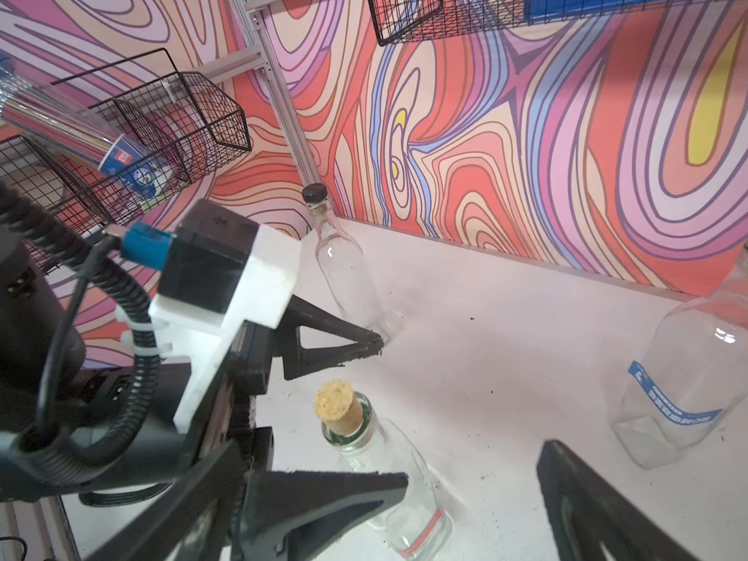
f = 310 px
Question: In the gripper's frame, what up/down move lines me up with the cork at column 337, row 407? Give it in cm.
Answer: In the gripper's own frame, the vertical correction needed to align with the cork at column 337, row 407 is 5 centimetres down.

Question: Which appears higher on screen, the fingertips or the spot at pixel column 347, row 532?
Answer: In the image, the fingertips appear higher than the spot at pixel column 347, row 532.

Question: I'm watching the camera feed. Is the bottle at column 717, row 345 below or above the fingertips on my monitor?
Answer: The bottle at column 717, row 345 appears above the fingertips in the picture.

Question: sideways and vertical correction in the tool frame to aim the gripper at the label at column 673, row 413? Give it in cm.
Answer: The gripper should go 24 centimetres to the right and 13 centimetres down.

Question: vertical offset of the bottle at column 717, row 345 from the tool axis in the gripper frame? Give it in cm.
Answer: It's 6 centimetres down in the gripper's frame.

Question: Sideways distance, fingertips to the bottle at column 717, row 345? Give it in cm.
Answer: My estimate is 24 centimetres to the right.

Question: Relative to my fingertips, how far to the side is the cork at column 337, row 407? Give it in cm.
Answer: Maybe 3 centimetres to the left.

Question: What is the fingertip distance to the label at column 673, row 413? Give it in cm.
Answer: That's about 30 centimetres.

